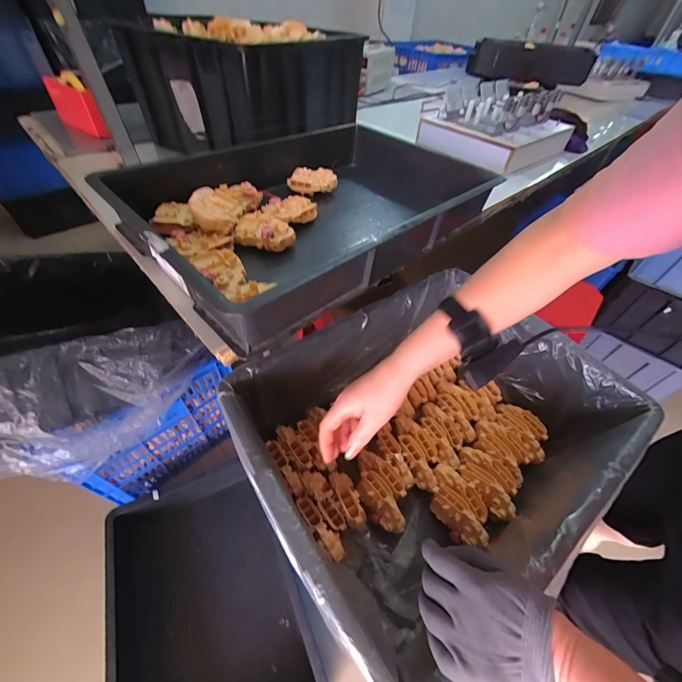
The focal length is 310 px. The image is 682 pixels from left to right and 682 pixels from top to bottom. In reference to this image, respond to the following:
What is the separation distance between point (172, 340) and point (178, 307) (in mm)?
330

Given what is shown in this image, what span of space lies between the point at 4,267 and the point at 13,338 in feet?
0.676

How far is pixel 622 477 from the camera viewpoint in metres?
0.385

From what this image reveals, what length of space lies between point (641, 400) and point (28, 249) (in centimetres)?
283.8

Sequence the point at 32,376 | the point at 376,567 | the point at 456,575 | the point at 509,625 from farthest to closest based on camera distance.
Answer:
1. the point at 32,376
2. the point at 376,567
3. the point at 456,575
4. the point at 509,625

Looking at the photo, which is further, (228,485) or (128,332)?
(228,485)

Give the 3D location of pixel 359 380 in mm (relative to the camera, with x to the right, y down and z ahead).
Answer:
(22, 46, 356)

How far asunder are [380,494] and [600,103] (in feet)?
8.225

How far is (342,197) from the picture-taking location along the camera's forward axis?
0.705 meters

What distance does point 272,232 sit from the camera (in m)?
0.510

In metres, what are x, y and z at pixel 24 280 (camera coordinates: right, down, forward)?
(-0.840, -0.161, 0.825)

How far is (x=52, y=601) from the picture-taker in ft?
2.813

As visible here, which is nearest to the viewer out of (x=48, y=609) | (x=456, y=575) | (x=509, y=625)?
(x=509, y=625)

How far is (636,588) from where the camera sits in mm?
400

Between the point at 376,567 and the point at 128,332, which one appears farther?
the point at 128,332

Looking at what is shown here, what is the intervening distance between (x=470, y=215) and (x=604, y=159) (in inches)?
72.28

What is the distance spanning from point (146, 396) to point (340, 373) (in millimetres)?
449

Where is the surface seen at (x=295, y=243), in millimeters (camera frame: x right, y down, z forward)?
(-80, -170, 542)

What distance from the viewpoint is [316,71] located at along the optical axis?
2.534ft

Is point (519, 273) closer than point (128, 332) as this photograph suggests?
Yes

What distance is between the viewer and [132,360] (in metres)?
0.667

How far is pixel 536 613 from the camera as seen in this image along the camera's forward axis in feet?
0.875

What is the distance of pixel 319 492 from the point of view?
504mm
